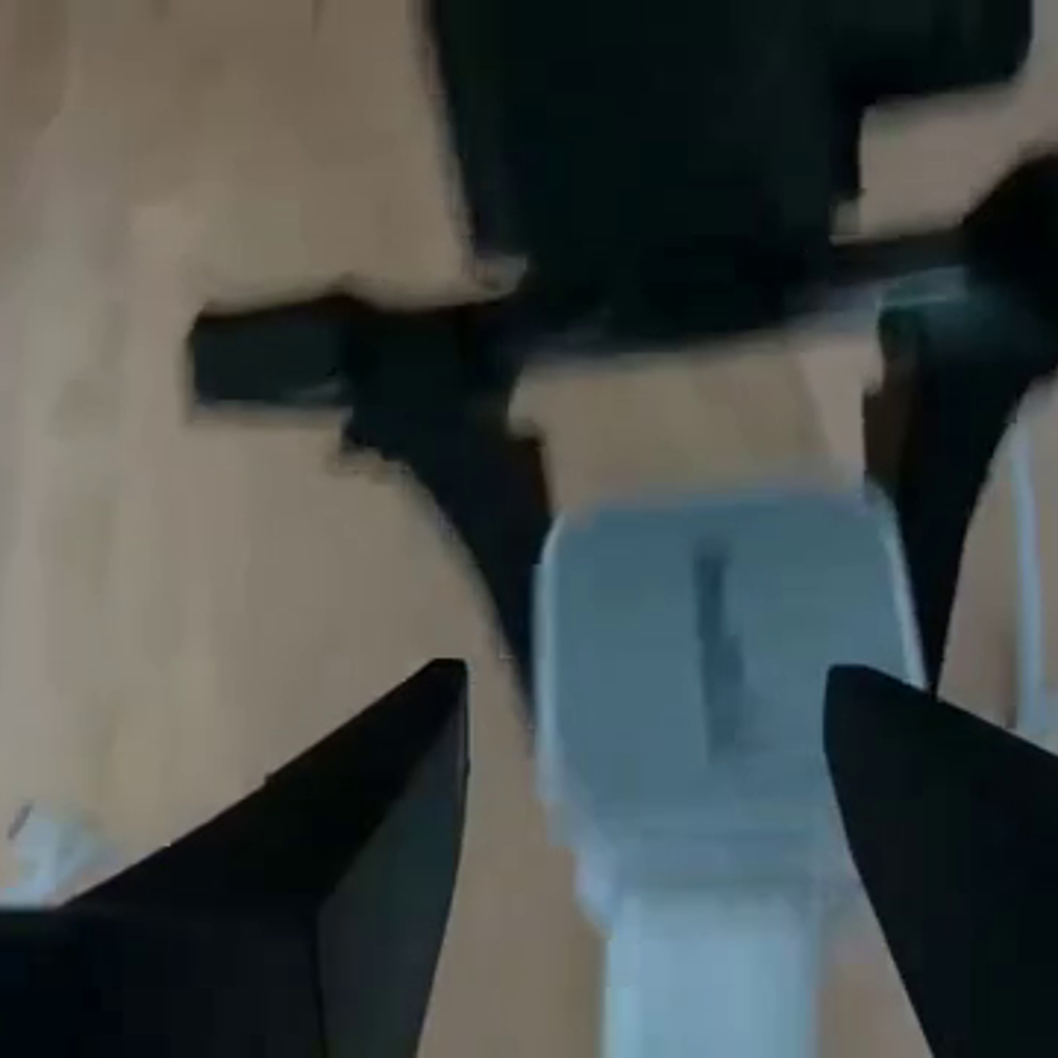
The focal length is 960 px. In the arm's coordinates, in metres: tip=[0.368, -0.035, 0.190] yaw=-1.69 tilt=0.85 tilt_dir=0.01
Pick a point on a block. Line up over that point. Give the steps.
Block: at (700, 947)
Going straight down, the gripper lands at: (660, 792)
Error right in the picture ~ 0.005 m
Error up in the picture ~ -0.022 m
Picture right, in the arm's axes = (cos(yaw), sin(yaw)) = (cos(-1.69), sin(-1.69)) = (-0.119, -0.993)
Picture up, in the arm's axes = (-sin(yaw), cos(yaw)) = (0.993, -0.119)
Move = error right * picture right + error up * picture up = 0.005 * (-0.119, -0.993) + (-0.022) * (0.993, -0.119) = (-0.022, -0.002) m
New position = tip + move = (0.368, -0.035) + (-0.022, -0.002) = (0.346, -0.037) m
Length of the move = sqrt((-0.022)**2 + (-0.002)**2) = 0.022 m
Lined up before moving (within 0.02 m)? 0.022 >= 0.02, so no
